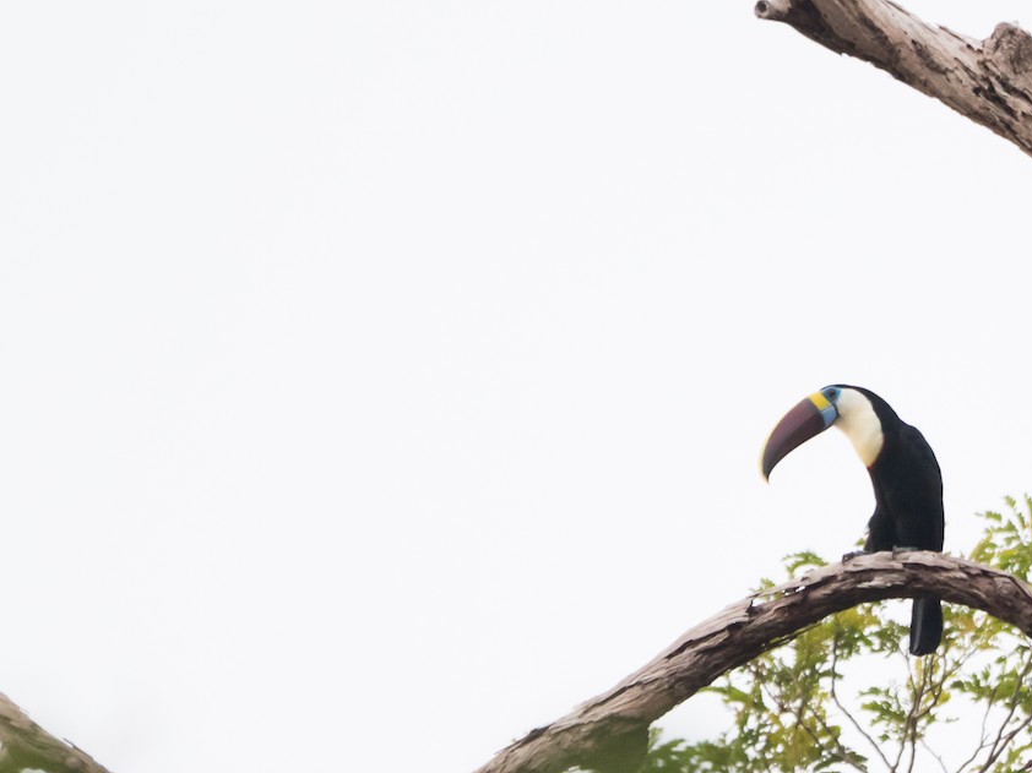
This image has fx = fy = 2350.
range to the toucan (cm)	367
